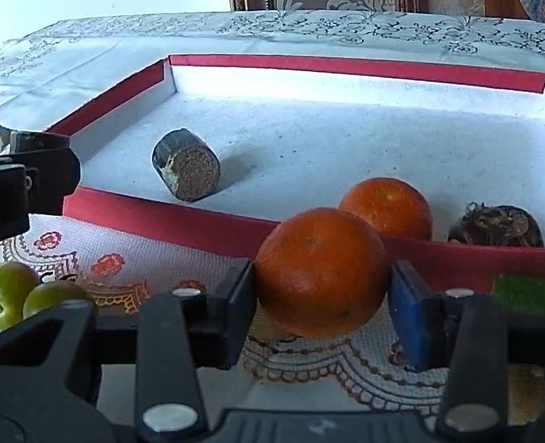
how far away is the spot at column 385, row 39 from the spot at column 266, row 325
Measure in cm. Round it. Leave out the unit.
=> 40
Of the two, the spot at column 44, row 11 and the spot at column 117, row 263, which is closest to the camera?
=> spot at column 117, row 263
Estimate, in the real 3D scene, the distance from the spot at column 44, row 11 to the spot at column 117, row 263. Measure in cm. Round it. Leave out the unit.
=> 86
Is the spot at column 67, row 262 out past 40 centimetres from the camera? (Y/N)
=> N
I need to know: is the spot at column 192, row 74 nearer the camera than the spot at column 266, row 325 is? (Y/N)
=> N
I need to know: is the spot at column 385, row 39 over 40 centimetres from the camera? (Y/N)
=> Y
I'd like the distance from the camera to the spot at column 412, row 312. Measure in cm. Round it. Leave out the unit.
=> 11
